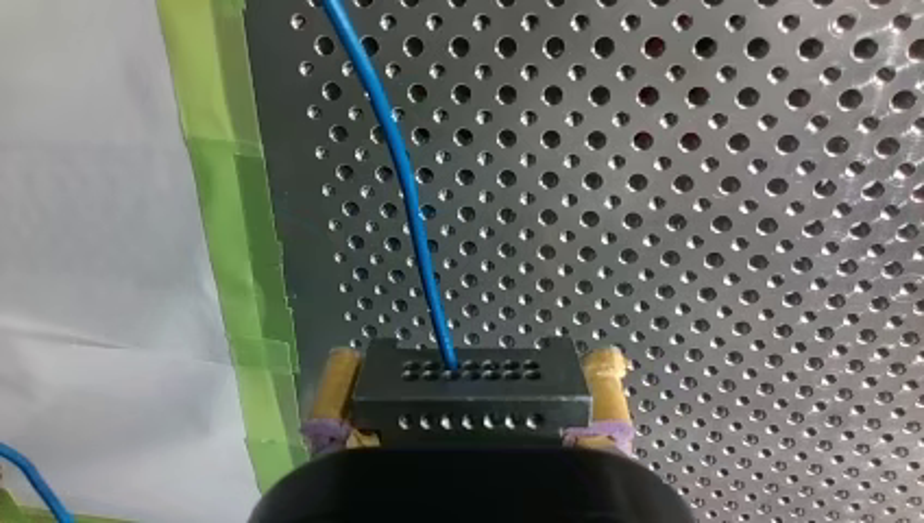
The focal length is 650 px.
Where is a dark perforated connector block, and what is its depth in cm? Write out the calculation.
Position in the image: (515, 397)
Edge pixels: (356, 391), (587, 391)
Size in the image = 587 - 356 = 231 px
Real size ~ 4.0 cm
Distance from the camera = focal length * real size / size in the image = 650 * 4.0 / 231 = 11.3 cm
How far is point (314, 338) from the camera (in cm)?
38.8
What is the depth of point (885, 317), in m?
0.321
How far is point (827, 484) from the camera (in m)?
0.392
